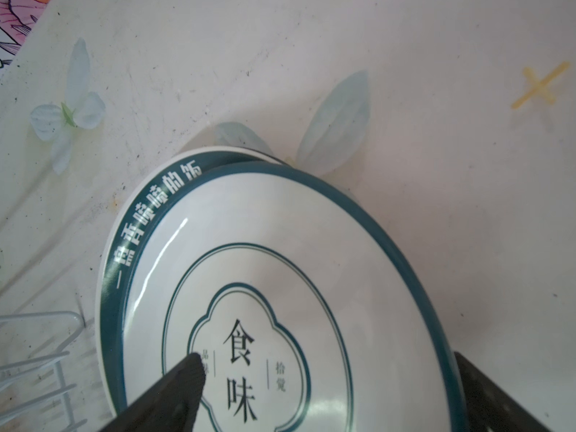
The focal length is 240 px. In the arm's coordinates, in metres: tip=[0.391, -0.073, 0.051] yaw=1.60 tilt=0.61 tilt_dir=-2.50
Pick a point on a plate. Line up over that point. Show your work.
Plate: pixel (265, 278)
Spot straight below the gripper: (330, 351)
Error right in the picture ≈ -0.033 m
Error up in the picture ≈ 0.028 m
Picture right, in the arm's axes = (cos(yaw), sin(yaw)) = (cos(1.60), sin(1.60)) = (-0.029, 1.000)
Picture up, in the arm's axes = (-sin(yaw), cos(yaw)) = (-1.000, -0.029)
Move = error right × picture right + error up × picture up = -0.033 × (-0.029, 1.000) + 0.028 × (-1.000, -0.029) = (-0.027, -0.034) m
New position = tip + move = (0.391, -0.073) + (-0.027, -0.034) = (0.364, -0.107) m
Distance to move = √((-0.027)² + (-0.034)²) = 0.043 m
Lined up before moving (within 0.02 m)? 0.043 ≥ 0.02, so no
